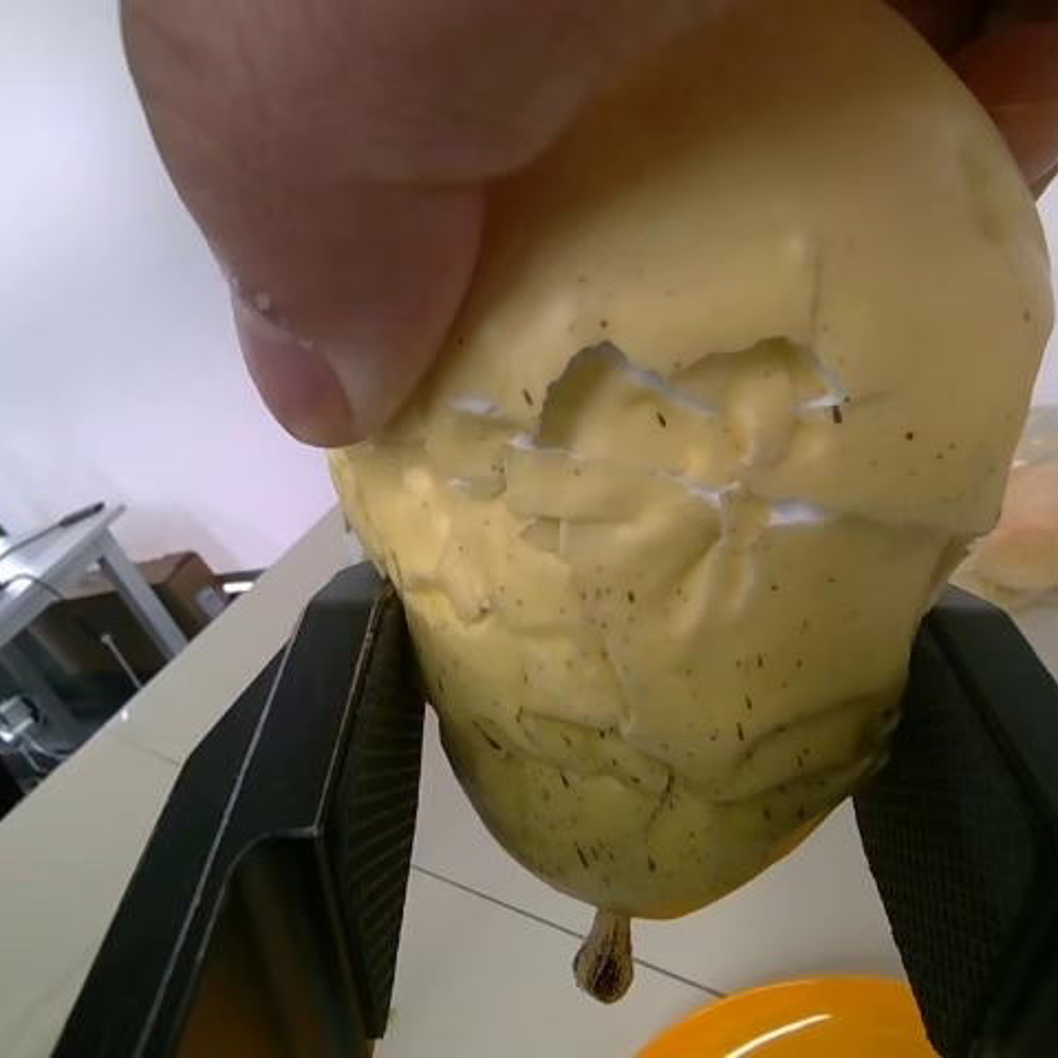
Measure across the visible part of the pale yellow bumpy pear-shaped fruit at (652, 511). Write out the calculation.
Real span ≈ 6.5 cm
Endpoints: (430, 704), (1028, 187)
Span in the image = √((1028 - 430)² + (704 - 187)²) = 791 px
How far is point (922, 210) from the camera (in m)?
0.06
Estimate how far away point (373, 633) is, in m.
0.07
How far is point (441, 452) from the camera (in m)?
0.07
